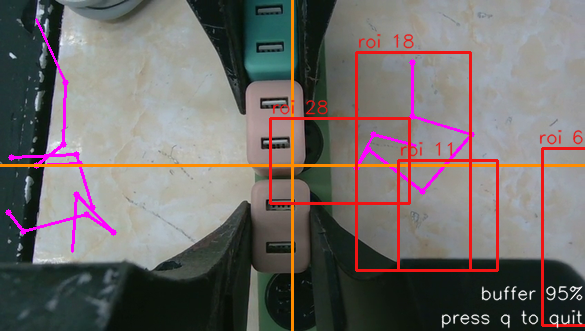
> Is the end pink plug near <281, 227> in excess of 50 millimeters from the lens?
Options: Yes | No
Yes
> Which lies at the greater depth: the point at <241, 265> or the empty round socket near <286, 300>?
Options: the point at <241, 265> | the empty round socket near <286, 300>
the empty round socket near <286, 300>
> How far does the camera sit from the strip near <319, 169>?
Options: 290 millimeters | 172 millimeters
172 millimeters
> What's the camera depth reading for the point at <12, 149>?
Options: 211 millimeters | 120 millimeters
211 millimeters
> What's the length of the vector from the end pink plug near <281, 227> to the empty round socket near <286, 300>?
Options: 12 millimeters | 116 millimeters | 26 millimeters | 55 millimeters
55 millimeters
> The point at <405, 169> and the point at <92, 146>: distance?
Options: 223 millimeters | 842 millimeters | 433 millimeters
223 millimeters
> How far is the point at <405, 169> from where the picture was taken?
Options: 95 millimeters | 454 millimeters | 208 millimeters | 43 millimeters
208 millimeters
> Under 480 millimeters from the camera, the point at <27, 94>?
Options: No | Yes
Yes
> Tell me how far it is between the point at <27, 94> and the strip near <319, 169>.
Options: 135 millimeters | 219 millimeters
219 millimeters
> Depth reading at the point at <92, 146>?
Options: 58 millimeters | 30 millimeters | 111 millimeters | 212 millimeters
212 millimeters
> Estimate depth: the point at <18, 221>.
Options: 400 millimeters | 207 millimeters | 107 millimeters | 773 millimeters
207 millimeters
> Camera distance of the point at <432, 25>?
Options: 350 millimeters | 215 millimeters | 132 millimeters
215 millimeters
